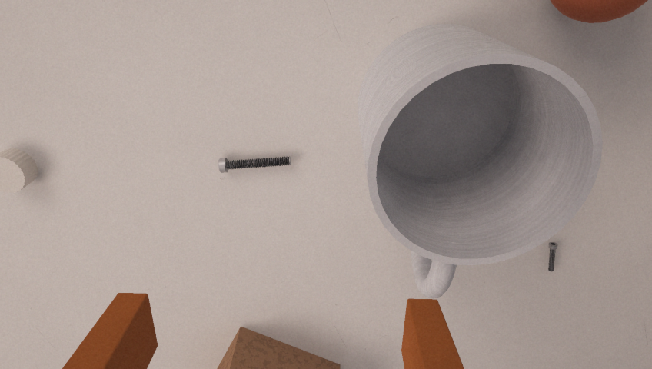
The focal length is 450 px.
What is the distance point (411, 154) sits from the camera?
0.754 ft

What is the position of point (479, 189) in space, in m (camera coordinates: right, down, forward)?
(0.072, 0.002, 0.211)

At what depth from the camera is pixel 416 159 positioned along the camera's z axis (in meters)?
0.231

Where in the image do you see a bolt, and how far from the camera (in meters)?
(252,163), 0.232 meters

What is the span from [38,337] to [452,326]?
10.58 inches

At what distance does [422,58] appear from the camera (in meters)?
0.159

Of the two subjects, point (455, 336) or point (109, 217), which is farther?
point (455, 336)

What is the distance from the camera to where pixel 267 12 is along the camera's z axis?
205mm

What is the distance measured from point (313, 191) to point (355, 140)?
0.037 meters

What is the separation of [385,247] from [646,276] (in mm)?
155

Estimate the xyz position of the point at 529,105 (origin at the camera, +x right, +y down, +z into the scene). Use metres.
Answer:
(0.090, -0.035, 0.198)

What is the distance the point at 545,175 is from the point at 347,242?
115 mm

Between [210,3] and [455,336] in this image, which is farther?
[455,336]

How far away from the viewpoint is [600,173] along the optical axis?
23.7 cm

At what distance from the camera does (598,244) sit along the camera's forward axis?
0.256 metres

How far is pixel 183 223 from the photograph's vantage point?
0.837ft

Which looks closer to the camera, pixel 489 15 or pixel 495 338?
pixel 489 15

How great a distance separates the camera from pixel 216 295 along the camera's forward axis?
0.909 feet
